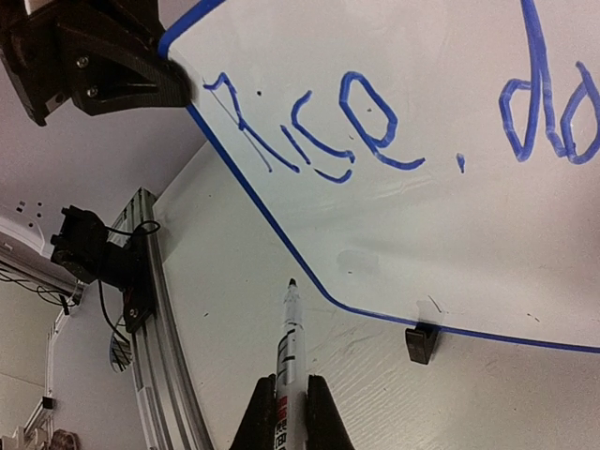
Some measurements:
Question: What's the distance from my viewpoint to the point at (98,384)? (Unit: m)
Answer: About 0.433 m from the camera.

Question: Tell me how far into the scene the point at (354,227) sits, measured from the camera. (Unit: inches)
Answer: 6.0 in or so.

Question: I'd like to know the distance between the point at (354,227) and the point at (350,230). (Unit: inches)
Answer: About 0.2 in, straight-line.

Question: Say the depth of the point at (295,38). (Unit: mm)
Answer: 91 mm or so.

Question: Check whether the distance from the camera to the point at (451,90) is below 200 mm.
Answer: Yes.

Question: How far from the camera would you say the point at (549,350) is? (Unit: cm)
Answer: Depth: 14.8 cm.

